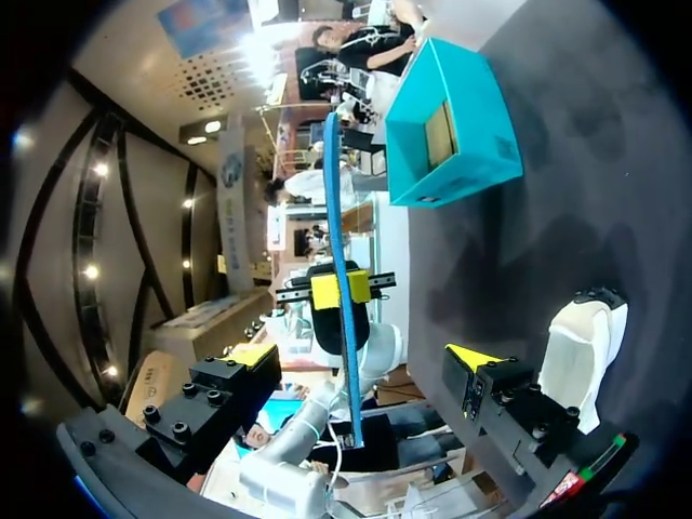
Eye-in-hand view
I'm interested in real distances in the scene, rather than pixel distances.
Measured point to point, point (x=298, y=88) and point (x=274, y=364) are six thousand five hundred sixty-one millimetres apart.
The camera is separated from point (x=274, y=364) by ninety-eight millimetres.
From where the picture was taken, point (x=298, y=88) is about four thousand four hundred eighteen millimetres away.
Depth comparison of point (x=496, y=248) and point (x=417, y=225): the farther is point (x=417, y=225).
